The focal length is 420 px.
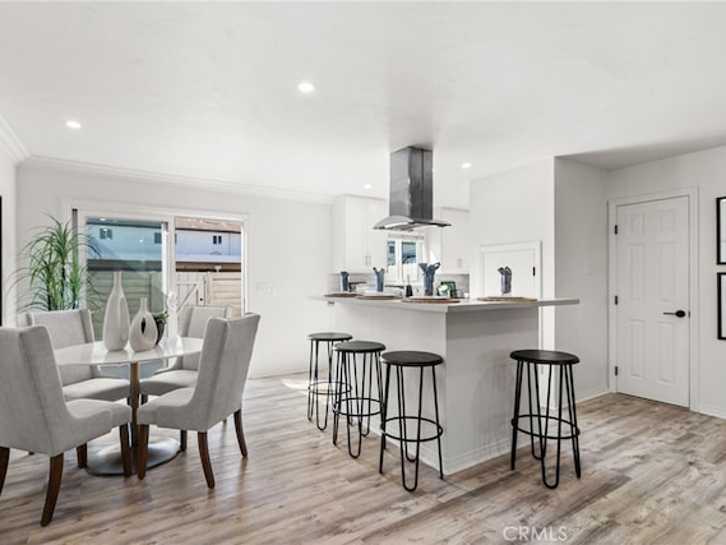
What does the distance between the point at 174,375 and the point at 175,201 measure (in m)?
2.32

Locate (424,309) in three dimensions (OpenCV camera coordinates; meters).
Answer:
(0.37, 0.23, 2.60)

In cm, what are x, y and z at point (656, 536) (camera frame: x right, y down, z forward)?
(139, 125, 203)

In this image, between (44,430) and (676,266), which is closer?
(44,430)

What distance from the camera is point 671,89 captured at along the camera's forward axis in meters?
2.63

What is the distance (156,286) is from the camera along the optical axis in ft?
15.5

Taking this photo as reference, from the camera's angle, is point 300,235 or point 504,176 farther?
point 300,235

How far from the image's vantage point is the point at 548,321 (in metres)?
4.09

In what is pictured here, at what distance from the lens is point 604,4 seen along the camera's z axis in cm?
181

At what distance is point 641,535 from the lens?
2038 mm

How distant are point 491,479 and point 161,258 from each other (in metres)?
4.04

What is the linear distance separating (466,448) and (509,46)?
2.38m

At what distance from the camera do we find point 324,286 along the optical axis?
232 inches

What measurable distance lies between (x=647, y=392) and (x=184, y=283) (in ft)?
18.5

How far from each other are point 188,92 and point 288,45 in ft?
2.86

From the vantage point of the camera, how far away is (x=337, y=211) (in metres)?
5.84

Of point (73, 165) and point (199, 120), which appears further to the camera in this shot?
point (73, 165)

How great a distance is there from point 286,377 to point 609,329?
3.73 meters

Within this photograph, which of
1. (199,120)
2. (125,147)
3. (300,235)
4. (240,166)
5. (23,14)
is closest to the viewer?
(23,14)

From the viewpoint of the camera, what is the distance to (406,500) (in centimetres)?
233

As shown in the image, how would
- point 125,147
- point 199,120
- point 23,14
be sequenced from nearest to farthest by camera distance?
point 23,14 < point 199,120 < point 125,147

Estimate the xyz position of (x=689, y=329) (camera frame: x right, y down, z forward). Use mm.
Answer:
(2998, 528, 3945)

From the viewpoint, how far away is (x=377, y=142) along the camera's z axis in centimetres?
356
